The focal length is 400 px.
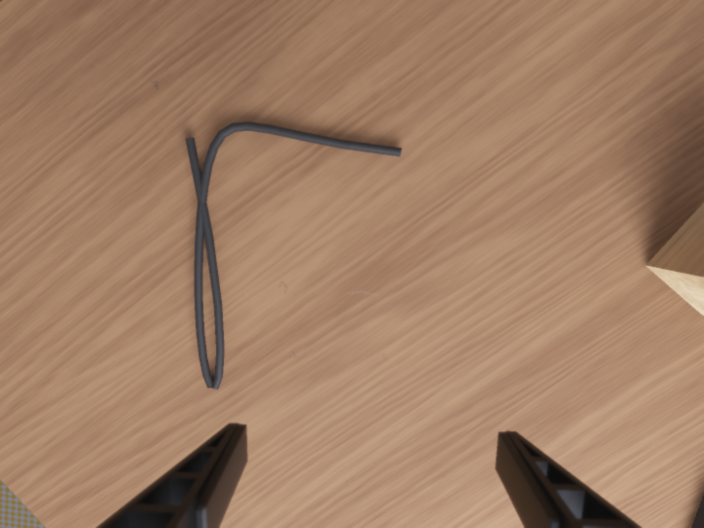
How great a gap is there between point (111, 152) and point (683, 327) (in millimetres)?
244

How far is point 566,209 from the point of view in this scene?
159 mm

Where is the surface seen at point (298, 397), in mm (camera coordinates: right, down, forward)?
(-23, 58, 171)

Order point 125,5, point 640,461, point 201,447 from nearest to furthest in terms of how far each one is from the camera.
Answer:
1. point 201,447
2. point 125,5
3. point 640,461

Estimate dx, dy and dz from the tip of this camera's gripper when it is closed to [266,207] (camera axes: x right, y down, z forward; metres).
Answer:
(-0.039, -0.069, 0.058)

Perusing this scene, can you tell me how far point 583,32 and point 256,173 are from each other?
135 mm

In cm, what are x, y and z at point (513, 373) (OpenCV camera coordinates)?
(6.9, 4.7, 16.9)

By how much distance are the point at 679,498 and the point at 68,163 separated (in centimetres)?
29.7

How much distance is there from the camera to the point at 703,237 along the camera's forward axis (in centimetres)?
14.6

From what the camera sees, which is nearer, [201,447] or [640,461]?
[201,447]

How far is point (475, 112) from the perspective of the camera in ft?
0.50

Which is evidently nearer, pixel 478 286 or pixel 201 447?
pixel 201 447

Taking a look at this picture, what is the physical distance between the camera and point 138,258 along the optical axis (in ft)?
0.53

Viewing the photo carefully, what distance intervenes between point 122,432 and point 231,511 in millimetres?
60

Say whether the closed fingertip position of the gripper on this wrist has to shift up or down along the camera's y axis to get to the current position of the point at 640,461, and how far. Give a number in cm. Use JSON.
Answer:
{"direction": "down", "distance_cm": 4.0}

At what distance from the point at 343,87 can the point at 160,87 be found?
0.231 ft

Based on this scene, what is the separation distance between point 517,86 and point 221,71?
0.373ft

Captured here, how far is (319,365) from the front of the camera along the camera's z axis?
169mm

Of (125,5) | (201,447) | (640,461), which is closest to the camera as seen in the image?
(201,447)

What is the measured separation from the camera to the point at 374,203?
0.521 ft

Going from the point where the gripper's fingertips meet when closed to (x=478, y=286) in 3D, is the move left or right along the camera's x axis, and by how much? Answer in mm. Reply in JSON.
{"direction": "right", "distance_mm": 47}

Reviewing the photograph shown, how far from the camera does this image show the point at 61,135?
155 millimetres

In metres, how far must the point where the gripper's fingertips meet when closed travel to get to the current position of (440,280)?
0.08

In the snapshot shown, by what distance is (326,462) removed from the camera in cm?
17.5

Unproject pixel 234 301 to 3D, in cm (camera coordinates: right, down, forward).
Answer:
(-4.9, 1.6, 16.5)

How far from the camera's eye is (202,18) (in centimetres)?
14.9
